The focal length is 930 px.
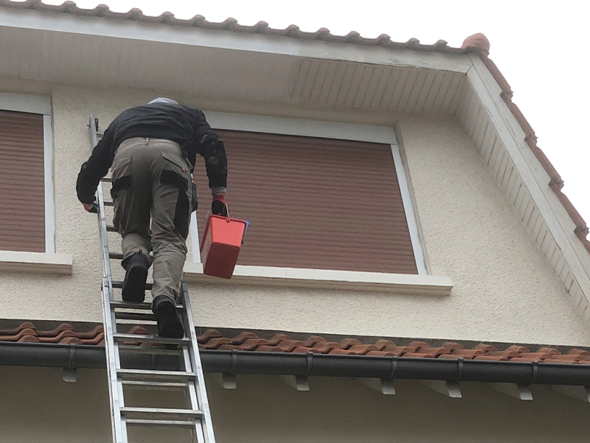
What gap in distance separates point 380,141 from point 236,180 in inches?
55.3

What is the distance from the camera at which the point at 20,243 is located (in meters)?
6.52

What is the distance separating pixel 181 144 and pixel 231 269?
2.80 ft

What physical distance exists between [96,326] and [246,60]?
287cm

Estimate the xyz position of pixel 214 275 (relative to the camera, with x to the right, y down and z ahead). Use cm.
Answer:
(-51, 34, 589)

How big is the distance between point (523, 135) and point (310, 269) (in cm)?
209

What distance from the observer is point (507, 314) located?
270 inches

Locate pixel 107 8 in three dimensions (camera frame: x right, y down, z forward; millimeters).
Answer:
(-1500, -1703, 7422)

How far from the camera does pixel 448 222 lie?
7395 mm

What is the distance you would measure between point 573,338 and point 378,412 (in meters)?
1.94

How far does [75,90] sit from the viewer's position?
7523mm

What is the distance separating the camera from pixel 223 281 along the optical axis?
6.59 m

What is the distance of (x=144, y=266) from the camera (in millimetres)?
5492

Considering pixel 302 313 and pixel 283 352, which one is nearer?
pixel 283 352

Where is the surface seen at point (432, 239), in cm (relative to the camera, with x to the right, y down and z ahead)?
(107, 14, 726)

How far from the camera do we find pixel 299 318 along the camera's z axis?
650cm

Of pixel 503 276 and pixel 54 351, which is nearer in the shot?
pixel 54 351

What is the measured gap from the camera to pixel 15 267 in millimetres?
6219

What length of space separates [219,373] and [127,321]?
1016mm

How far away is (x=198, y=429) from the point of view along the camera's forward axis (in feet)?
15.4

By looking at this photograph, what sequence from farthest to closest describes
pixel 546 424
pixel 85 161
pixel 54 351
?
1. pixel 85 161
2. pixel 546 424
3. pixel 54 351

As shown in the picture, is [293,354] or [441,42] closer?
[293,354]

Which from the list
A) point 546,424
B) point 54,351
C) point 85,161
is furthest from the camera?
point 85,161
